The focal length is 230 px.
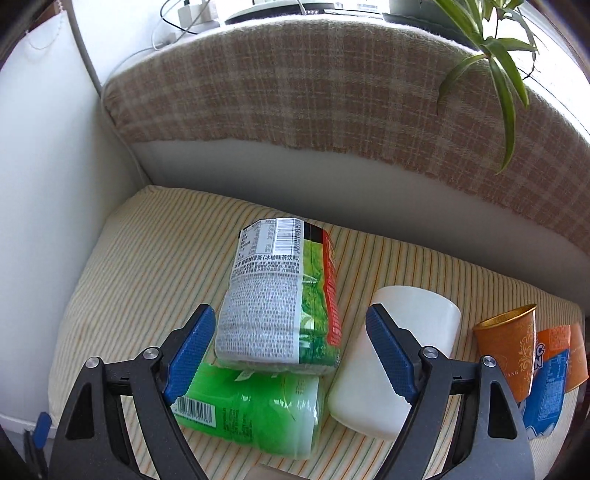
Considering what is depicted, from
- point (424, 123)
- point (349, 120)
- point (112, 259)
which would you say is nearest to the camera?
point (424, 123)

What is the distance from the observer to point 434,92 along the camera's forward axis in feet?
0.39

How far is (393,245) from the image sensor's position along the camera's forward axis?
223mm

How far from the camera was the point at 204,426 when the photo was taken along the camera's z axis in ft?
0.35

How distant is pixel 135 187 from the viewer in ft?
1.18

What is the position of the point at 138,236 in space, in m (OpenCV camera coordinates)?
(-0.207, -0.012, 0.259)

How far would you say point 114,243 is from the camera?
258 millimetres

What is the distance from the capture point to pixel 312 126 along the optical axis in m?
0.19

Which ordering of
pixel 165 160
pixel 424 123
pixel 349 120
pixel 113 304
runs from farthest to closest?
pixel 165 160 > pixel 113 304 > pixel 349 120 > pixel 424 123

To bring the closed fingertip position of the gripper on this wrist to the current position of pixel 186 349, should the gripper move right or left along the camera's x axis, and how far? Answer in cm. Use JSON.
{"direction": "left", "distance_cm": 4.2}

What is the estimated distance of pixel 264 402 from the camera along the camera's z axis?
0.11 metres

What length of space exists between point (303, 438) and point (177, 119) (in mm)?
336

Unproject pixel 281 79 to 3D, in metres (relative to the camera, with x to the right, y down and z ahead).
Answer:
(-0.008, -0.144, 0.159)

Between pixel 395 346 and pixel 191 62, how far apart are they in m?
0.28

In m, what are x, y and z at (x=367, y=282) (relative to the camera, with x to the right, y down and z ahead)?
(0.073, 0.035, 0.206)

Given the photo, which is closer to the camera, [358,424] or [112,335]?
[358,424]

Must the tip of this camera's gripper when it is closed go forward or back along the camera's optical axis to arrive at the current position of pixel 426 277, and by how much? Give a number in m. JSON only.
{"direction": "forward", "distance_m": 0.071}

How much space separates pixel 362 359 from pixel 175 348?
107 mm

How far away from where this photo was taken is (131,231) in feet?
0.87

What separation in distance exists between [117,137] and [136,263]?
250 millimetres

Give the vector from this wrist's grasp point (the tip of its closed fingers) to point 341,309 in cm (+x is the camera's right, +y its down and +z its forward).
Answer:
(4.5, 2.1, 6.5)

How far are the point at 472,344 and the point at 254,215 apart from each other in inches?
11.00

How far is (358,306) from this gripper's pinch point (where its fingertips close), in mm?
91

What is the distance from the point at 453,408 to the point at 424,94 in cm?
27.3

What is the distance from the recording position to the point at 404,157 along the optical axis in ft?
0.60

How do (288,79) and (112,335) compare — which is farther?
(112,335)

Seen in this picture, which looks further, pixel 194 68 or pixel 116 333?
pixel 116 333
